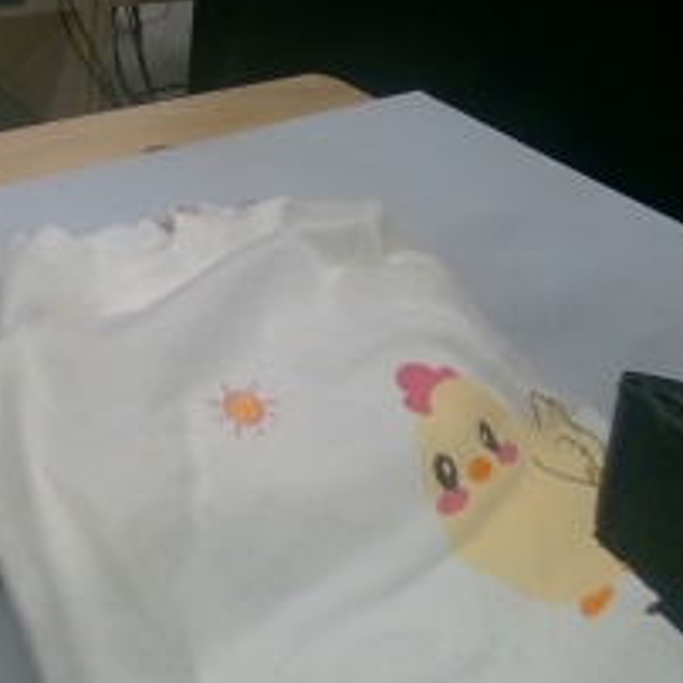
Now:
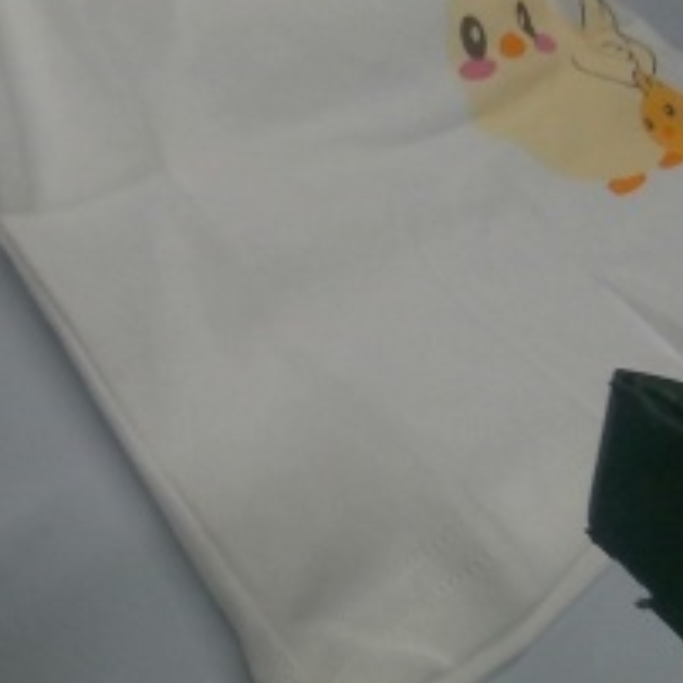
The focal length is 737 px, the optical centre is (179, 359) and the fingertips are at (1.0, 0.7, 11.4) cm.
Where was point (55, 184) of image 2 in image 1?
out of view
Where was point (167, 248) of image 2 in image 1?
out of view
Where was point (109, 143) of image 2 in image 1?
[148, 664]
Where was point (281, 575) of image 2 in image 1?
out of view
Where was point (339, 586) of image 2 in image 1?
out of view
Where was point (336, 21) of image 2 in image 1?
[327, 480]
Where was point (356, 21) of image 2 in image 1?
[344, 475]
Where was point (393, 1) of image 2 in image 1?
[374, 452]
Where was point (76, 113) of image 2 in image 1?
[119, 646]
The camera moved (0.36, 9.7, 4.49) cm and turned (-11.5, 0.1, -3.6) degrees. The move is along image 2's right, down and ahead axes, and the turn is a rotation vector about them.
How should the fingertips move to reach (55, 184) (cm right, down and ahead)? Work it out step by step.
Match in image 1: out of view, so can't triangulate
Depth ≈ 16.7 cm
Right of the camera = (x - centre x) * depth / focal length = (55 - 179) * 16.7 / 737 = -2.8 cm
Down from the camera = (y - centre y) * depth / focal length = (184 - 359) * 16.7 / 737 = -4.0 cm
From the fingertips = (right, down, depth) - fingertips = (-2.8, -4.0, 16.7) - (1.0, 0.7, 11.4) = (-3.8, -4.7, 5.3) cm
If I closed now, would that point be between the fingertips? no
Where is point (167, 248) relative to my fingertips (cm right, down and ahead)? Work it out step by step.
Match in image 1: out of view, so can't triangulate
Depth ≈ 17.0 cm
Right of the camera = (x - centre x) * depth / focal length = (167 - 179) * 17.0 / 737 = -0.3 cm
Down from the camera = (y - centre y) * depth / focal length = (248 - 359) * 17.0 / 737 = -2.6 cm
From the fingertips = (right, down, depth) - fingertips = (-0.3, -2.6, 17.0) - (1.0, 0.7, 11.4) = (-1.3, -3.3, 5.6) cm
If I closed now, would that point be between the fingertips? no
